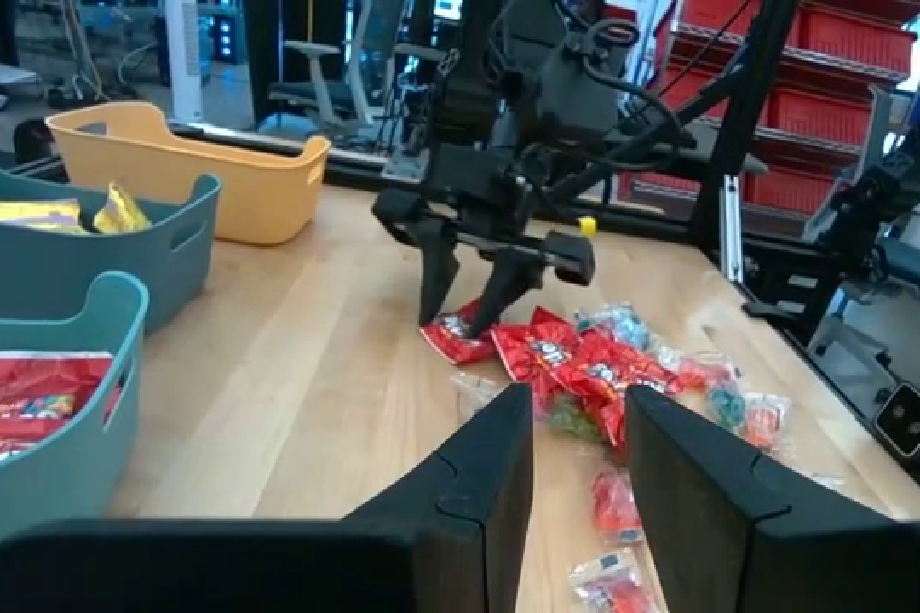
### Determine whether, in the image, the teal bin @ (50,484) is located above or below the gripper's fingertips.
Below.

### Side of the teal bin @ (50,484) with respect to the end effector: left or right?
Left.

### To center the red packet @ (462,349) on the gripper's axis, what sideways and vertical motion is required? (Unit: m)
Left by 0.067 m / down by 0.111 m.

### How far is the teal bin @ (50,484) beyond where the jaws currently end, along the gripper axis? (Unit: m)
0.055 m.

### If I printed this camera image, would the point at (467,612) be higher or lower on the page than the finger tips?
Lower.

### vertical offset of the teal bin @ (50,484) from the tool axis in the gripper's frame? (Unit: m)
Down by 0.061 m.

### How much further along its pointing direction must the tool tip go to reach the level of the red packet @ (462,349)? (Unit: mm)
280 mm.

